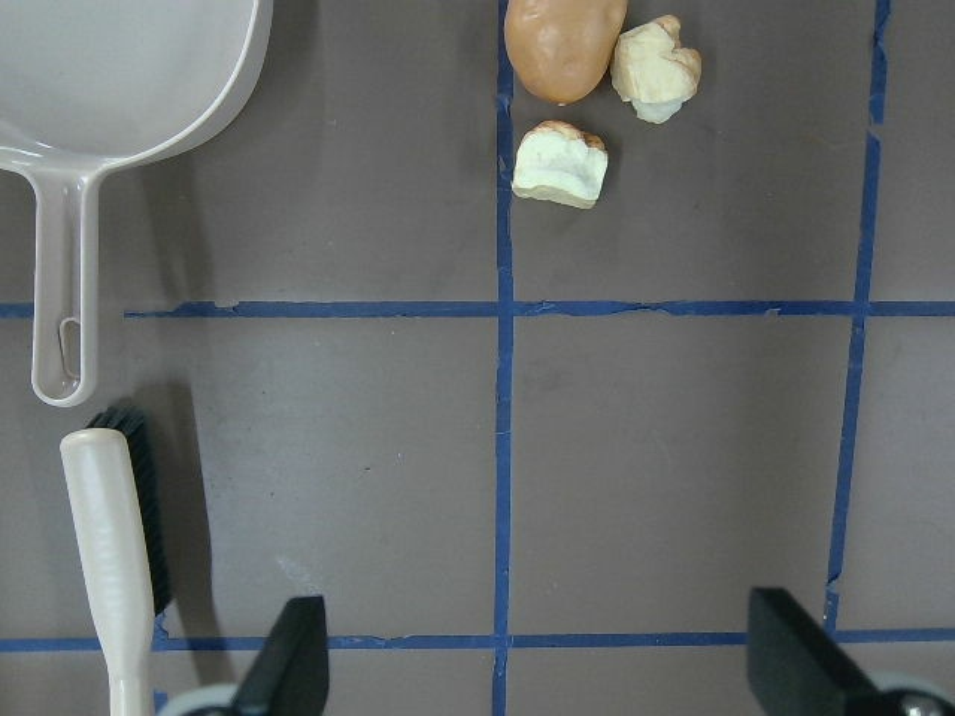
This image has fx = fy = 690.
If the handle at 100,485 were slid straight up to the top edge of the photo, would it still be in the left half?
yes
From the camera's view, to which side is the gripper displaced from the handle at 100,485, right or left?
right
